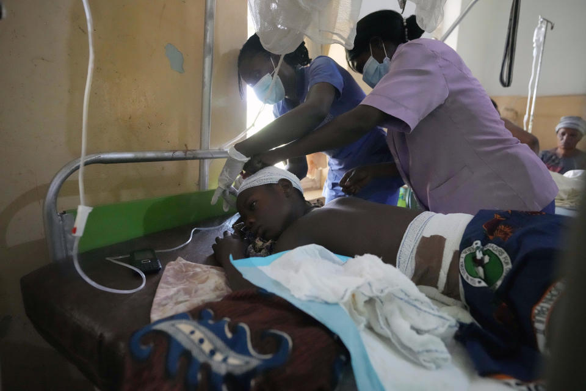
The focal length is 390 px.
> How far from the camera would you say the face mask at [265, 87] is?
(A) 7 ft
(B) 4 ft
(B) 4 ft
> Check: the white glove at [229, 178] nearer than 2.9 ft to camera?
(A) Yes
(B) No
(B) No
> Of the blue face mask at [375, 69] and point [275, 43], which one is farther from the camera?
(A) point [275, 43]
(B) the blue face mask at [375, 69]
(B) the blue face mask at [375, 69]
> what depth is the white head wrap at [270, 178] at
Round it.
4 ft
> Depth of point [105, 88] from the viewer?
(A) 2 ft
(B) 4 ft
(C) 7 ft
(B) 4 ft
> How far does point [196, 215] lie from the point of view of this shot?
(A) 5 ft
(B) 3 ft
(A) 5 ft
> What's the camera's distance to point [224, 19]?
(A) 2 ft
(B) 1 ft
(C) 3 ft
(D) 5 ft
(D) 5 ft
